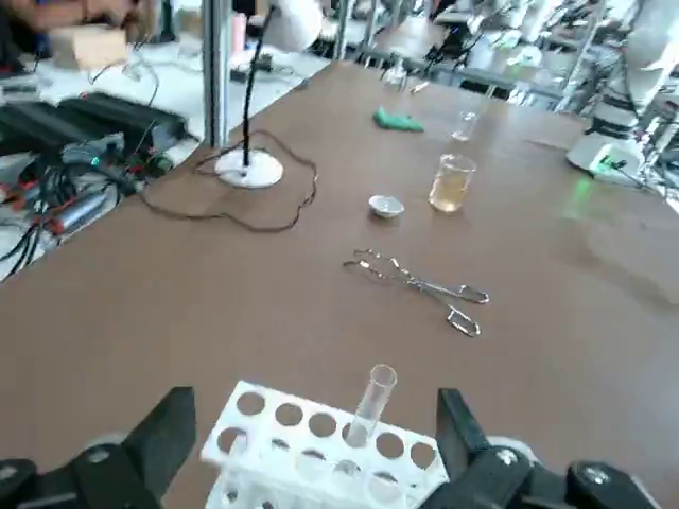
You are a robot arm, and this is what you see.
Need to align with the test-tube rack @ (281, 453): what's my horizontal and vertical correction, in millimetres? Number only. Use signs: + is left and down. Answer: +39, +113
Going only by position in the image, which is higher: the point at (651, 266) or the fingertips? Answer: the point at (651, 266)
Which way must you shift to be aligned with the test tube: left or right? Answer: right
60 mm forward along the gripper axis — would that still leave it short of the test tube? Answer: yes
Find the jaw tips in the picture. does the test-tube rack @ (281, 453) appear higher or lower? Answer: lower
